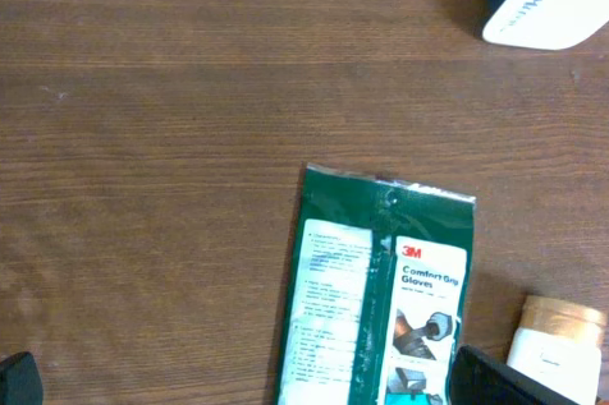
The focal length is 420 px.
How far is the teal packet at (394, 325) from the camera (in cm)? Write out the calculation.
True size ≈ 13.2 cm
Edge pixels: (287, 310), (459, 334)
Size in pixels = √((459 − 287)² + (334 − 310)²) = 174 px
Distance = focal length × true size / size in pixels = 420 × 13.2 / 174 = 31.9 cm
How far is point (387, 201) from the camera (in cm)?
32.6
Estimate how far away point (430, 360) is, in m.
0.301
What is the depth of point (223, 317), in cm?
31.1
